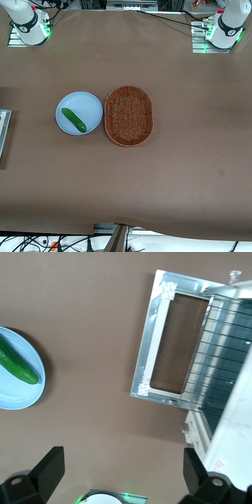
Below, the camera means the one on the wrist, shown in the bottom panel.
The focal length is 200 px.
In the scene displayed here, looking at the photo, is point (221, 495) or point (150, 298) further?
point (150, 298)

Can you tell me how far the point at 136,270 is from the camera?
0.43m

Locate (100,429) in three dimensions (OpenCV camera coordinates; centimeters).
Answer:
(-7.4, 15.2, 60.1)

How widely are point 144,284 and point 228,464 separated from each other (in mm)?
399

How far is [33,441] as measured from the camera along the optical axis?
2.112ft

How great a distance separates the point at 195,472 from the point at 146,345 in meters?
0.38

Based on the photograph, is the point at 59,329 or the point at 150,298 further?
the point at 59,329

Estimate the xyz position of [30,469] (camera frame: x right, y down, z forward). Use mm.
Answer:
(-318, 305, 691)

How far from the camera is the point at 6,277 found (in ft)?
1.54

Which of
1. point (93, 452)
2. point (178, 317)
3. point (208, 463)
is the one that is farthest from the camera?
point (93, 452)

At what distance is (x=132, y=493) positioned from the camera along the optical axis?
688mm

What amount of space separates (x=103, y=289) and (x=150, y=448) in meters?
0.46

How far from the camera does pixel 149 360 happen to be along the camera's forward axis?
47.6 cm

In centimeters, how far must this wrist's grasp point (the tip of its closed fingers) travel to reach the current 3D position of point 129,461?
52.4

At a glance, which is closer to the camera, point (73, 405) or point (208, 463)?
point (208, 463)

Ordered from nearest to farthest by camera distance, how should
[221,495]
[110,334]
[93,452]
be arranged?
[221,495] < [110,334] < [93,452]

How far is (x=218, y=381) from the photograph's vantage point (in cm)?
47.2

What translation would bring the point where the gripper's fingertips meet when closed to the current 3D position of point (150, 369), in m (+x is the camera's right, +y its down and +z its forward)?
(0.058, -0.073, 0.330)

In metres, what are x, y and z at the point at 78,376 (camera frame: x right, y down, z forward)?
(-0.124, -0.003, 0.543)

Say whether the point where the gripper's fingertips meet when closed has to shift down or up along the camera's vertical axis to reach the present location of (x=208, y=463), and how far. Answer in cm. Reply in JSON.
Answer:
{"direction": "down", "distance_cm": 9.8}

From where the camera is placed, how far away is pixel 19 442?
0.65 m

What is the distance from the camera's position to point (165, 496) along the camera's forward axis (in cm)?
67.7

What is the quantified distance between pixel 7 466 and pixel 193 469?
76.9cm

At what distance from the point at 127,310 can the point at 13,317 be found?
274 millimetres

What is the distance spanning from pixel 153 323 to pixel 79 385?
0.846 ft

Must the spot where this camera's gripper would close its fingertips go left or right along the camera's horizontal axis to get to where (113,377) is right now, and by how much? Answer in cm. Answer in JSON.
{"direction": "left", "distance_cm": 3.4}

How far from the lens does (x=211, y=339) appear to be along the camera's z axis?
0.45 m
